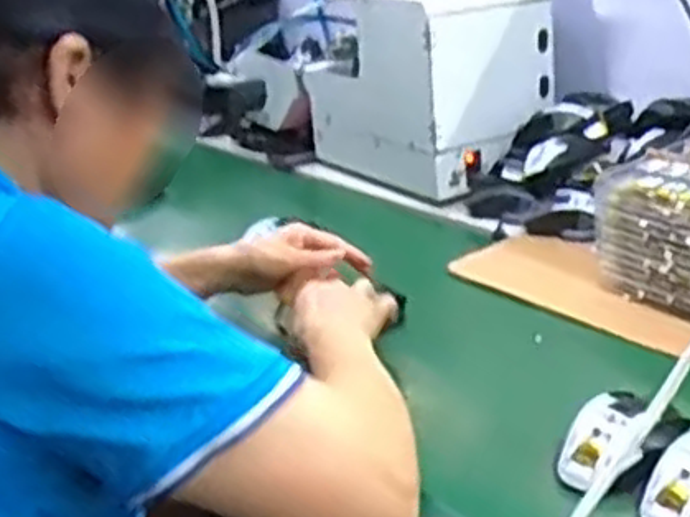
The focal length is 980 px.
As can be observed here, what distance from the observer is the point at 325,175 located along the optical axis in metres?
1.48

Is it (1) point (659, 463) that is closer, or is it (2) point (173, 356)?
(2) point (173, 356)

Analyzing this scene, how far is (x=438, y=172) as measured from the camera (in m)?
1.24

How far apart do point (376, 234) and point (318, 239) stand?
1.079 ft

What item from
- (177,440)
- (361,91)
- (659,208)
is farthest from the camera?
(361,91)

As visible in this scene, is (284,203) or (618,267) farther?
(284,203)

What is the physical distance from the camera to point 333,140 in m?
1.42

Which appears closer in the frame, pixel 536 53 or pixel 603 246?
pixel 603 246

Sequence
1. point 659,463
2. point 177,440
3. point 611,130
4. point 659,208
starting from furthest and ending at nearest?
1. point 611,130
2. point 659,208
3. point 659,463
4. point 177,440

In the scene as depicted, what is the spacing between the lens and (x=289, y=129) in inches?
63.12

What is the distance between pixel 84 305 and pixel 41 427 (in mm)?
74

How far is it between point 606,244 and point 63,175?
53.9 cm

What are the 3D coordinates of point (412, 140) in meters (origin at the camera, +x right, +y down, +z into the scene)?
(0.090, -0.154, 1.263)

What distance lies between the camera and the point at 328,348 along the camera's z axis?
2.514 feet

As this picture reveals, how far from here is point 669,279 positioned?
2.993 ft

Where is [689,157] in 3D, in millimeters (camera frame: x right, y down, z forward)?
(364, -106, 988)

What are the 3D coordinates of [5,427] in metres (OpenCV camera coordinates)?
(-0.188, 0.093, 0.597)

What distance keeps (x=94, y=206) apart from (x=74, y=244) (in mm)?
167

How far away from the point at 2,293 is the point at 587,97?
919 millimetres

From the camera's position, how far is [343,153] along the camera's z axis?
1.39 meters

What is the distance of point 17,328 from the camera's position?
22.80 inches

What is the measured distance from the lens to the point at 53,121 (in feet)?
2.26

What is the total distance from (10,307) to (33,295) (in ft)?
0.04
